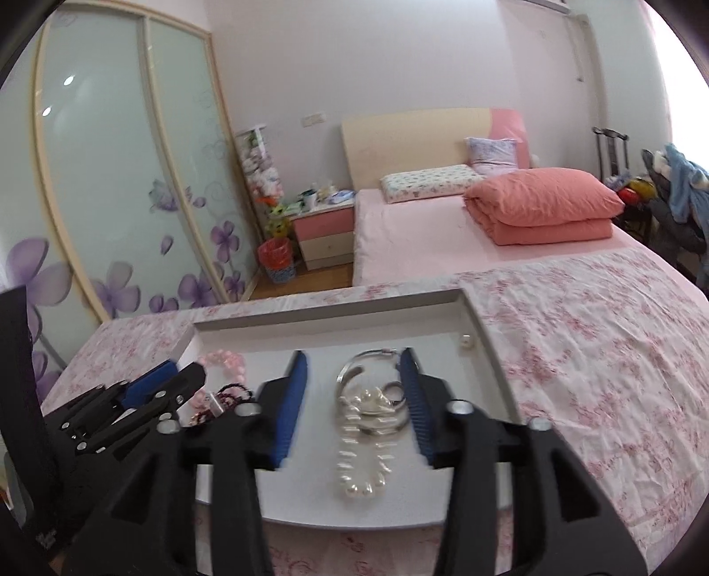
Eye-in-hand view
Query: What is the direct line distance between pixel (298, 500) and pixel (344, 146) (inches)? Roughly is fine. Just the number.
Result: 83
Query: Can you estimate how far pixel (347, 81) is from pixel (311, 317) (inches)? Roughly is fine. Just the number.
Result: 82
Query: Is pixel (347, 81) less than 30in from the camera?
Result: nope
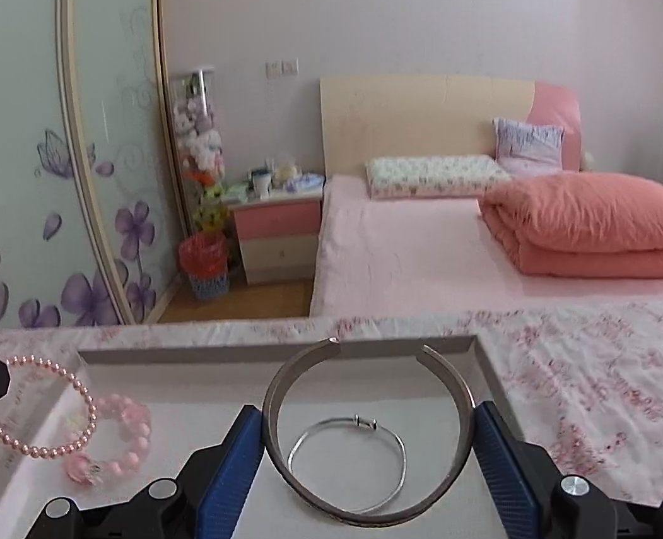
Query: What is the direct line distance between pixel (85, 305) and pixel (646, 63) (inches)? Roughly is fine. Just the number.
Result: 135
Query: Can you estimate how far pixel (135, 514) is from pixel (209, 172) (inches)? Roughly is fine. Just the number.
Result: 83
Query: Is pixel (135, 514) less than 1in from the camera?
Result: nope
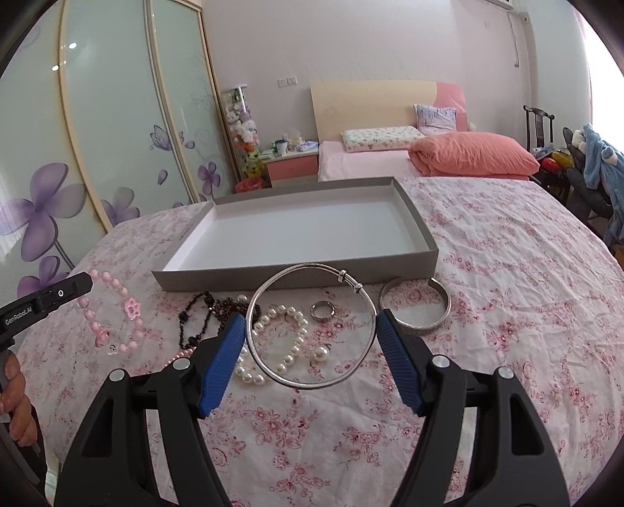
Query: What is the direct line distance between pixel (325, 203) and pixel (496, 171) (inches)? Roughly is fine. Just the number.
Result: 43
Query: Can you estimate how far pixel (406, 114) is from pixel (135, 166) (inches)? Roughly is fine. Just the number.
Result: 85
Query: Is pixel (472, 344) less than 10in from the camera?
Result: yep
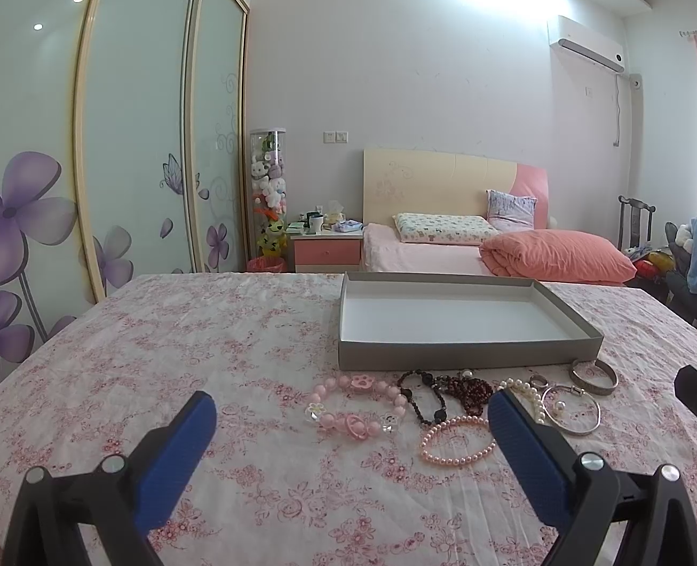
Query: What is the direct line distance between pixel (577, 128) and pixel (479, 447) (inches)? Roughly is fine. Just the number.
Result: 121
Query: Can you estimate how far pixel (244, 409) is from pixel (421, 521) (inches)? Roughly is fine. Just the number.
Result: 7
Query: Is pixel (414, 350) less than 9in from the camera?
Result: nope
